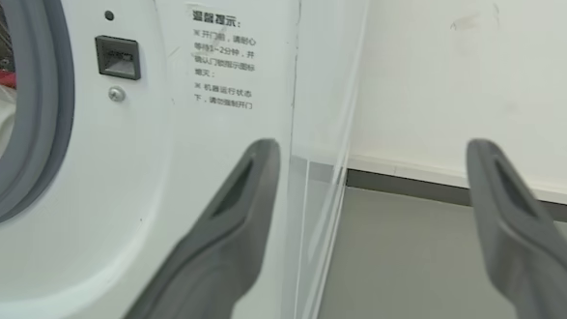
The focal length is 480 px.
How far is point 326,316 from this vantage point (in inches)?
28.75

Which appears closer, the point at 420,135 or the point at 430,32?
the point at 430,32

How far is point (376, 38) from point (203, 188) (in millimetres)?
619

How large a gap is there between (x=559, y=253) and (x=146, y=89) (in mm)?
246

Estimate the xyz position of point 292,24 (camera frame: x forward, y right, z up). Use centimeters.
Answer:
(21.9, 0.4, 6.3)

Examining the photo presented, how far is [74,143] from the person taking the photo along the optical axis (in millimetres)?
317

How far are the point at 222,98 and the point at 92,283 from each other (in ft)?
0.643

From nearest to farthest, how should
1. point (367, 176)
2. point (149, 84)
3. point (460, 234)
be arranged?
point (149, 84), point (460, 234), point (367, 176)

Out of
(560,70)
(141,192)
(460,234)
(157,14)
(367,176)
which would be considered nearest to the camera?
(157,14)

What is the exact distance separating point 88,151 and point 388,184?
0.745 metres

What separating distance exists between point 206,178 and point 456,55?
66.2 cm

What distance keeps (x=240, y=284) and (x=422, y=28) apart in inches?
31.30

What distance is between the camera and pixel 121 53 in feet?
0.894

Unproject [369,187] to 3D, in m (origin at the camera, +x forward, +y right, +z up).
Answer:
(0.995, 0.182, -0.058)

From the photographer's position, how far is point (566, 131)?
80.8cm

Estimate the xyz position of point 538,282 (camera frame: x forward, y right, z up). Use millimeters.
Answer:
(72, 41, -20)

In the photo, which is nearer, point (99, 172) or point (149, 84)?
point (149, 84)

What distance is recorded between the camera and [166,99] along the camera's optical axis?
27.8 cm

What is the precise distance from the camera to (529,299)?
2.92 inches

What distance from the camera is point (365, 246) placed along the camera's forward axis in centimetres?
85.3

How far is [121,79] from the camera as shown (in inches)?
11.07

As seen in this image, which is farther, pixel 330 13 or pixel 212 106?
pixel 330 13

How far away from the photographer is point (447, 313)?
28.59 inches
